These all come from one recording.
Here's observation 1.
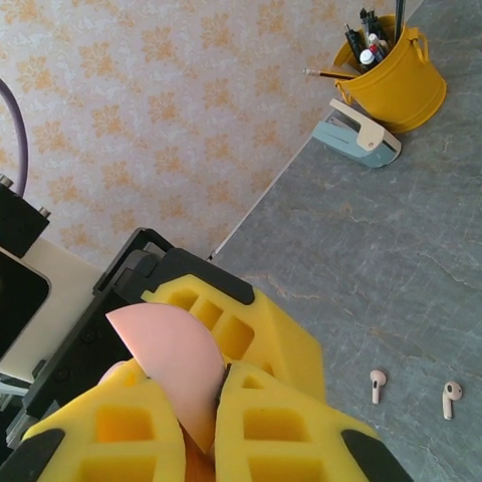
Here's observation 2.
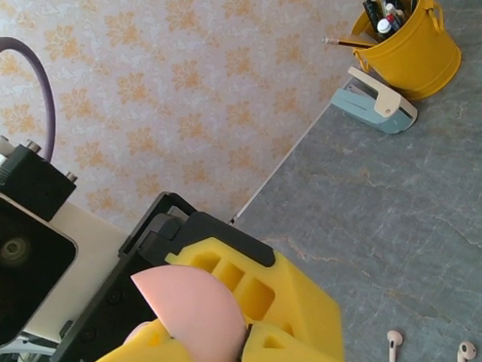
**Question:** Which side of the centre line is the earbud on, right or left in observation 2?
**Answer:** right

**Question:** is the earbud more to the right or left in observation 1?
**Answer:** right

